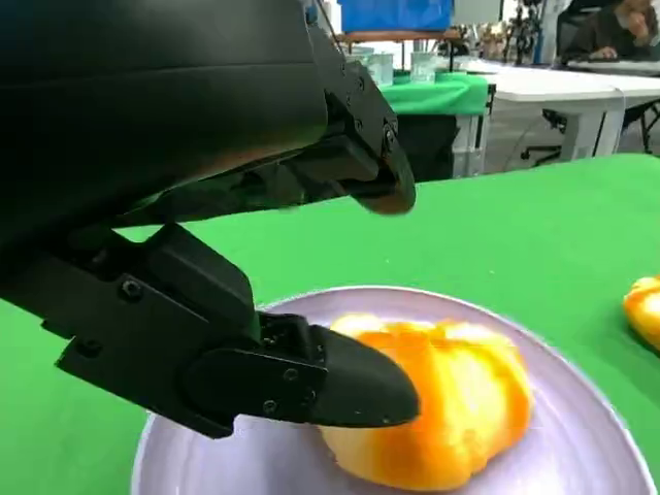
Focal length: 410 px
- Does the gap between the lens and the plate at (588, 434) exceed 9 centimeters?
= yes
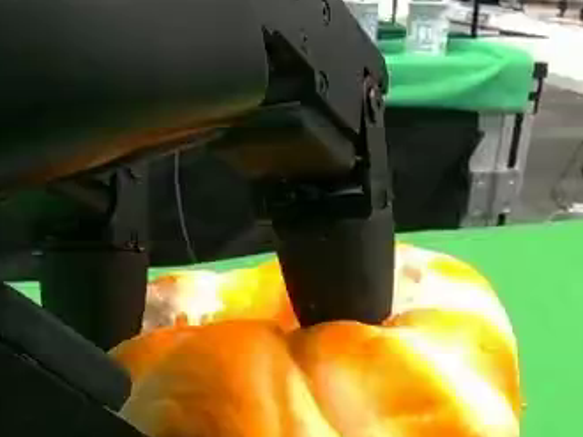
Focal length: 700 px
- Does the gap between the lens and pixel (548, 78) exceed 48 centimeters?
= yes
